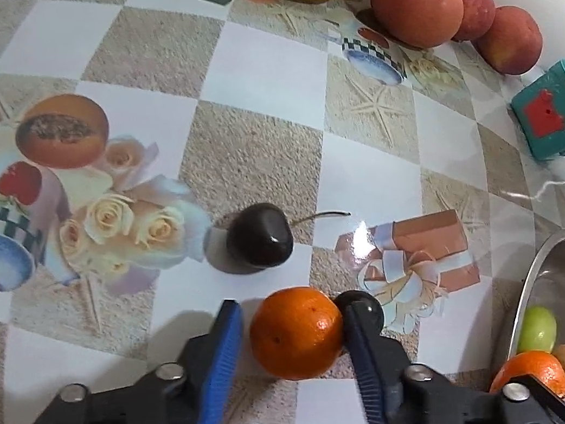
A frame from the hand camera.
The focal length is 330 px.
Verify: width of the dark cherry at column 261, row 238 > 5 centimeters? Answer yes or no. no
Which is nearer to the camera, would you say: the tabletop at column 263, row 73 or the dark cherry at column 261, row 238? the dark cherry
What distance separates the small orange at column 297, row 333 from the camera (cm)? 11.2 centimeters
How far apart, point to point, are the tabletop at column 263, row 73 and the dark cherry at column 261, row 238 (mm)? 98 millimeters
